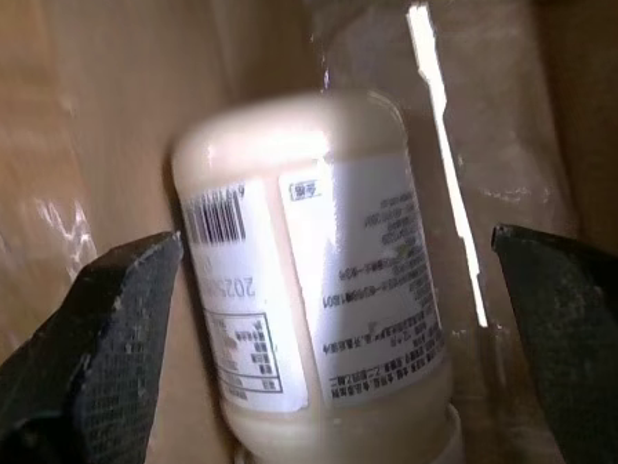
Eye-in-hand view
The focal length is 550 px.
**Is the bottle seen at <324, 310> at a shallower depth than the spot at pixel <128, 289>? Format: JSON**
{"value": false}

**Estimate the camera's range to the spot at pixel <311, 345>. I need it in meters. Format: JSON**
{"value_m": 0.112}

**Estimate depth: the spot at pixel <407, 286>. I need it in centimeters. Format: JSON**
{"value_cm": 11.8}

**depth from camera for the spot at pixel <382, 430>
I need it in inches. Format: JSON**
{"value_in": 4.5}

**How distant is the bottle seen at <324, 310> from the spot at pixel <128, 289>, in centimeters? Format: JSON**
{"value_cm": 4.7}

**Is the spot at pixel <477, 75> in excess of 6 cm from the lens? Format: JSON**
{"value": true}

